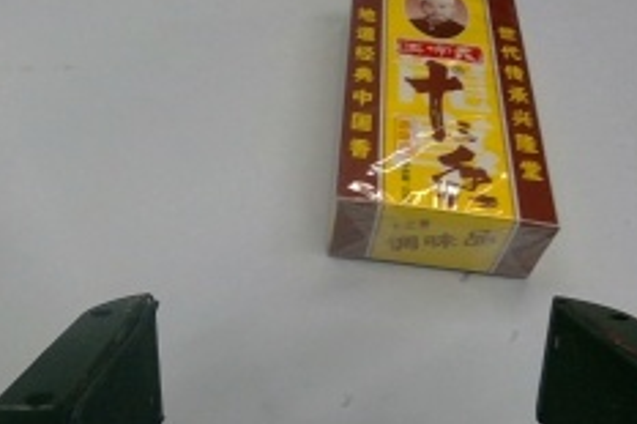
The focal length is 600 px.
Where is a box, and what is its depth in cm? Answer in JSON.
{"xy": [446, 206], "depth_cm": 15.3}
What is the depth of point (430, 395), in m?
0.151
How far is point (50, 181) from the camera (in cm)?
17.9
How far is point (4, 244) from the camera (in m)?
0.166
